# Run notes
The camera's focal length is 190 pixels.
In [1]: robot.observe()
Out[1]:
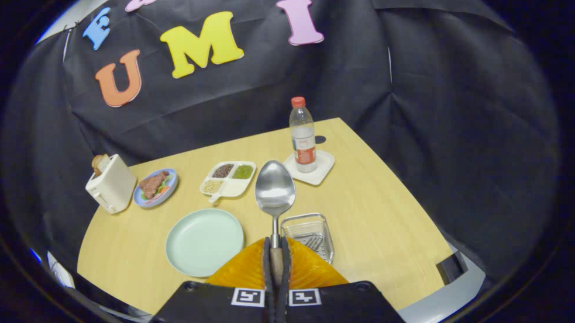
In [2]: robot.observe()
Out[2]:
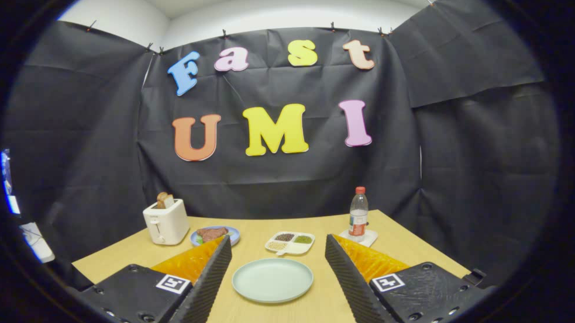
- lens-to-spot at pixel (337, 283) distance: 35.9 cm.
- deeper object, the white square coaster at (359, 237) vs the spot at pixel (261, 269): The white square coaster at (359, 237).
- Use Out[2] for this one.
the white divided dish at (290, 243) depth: 60.9 cm.
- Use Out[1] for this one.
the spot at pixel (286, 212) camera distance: 41.5 cm.
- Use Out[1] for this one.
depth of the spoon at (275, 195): 16.5 cm.
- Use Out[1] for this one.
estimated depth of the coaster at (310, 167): 50.4 cm.
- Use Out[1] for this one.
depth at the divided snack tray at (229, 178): 54.0 cm.
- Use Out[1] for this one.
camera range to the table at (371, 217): 35.7 cm.
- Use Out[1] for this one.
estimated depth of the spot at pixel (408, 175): 91.4 cm.
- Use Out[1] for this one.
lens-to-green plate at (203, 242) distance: 35.4 cm.
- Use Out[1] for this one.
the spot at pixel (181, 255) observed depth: 31.7 cm.
